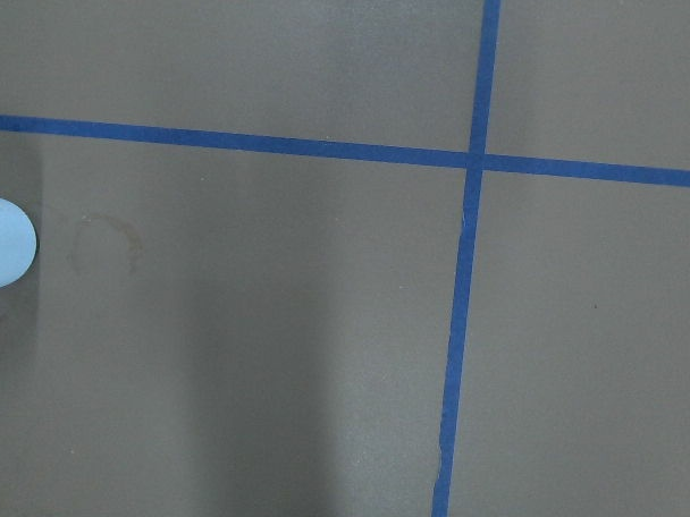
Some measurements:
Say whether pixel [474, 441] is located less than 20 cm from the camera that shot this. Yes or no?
no
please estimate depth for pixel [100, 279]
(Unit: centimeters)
approx. 34.1 cm
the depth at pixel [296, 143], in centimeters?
approx. 33.0 cm
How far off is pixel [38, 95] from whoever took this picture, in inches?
approx. 13.2 in
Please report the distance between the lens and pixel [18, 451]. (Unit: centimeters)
approx. 35.0 cm
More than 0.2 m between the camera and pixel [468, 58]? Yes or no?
yes
